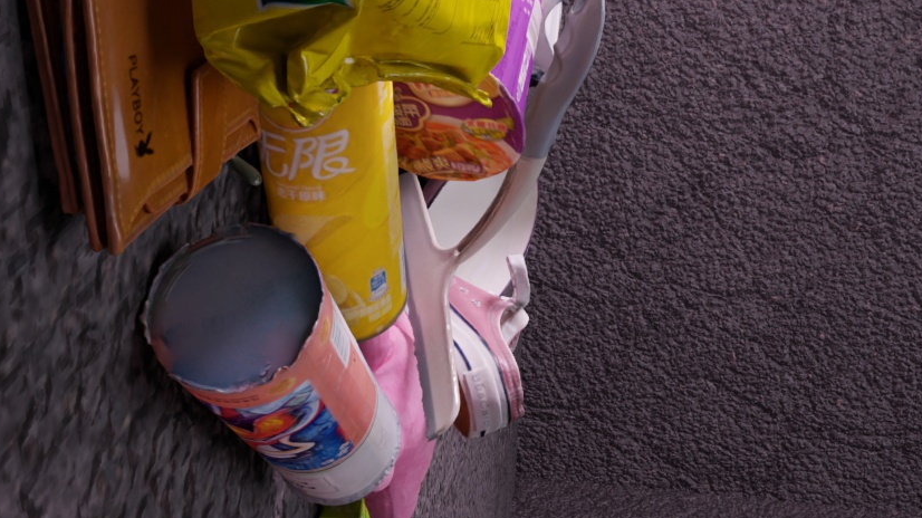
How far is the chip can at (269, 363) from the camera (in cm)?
47.7
